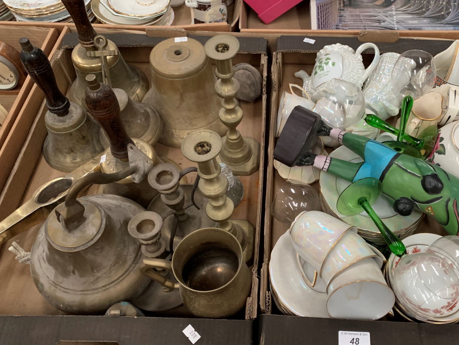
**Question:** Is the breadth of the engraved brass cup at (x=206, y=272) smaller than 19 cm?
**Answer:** Yes

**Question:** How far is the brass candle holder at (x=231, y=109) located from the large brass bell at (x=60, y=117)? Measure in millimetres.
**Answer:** ~261 mm

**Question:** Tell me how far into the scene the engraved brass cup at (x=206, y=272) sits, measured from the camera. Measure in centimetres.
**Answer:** ~61.3 cm

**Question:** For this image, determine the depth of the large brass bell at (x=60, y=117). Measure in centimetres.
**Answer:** ~69.2 cm

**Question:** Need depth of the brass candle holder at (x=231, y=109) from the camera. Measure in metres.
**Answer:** ~0.683 m

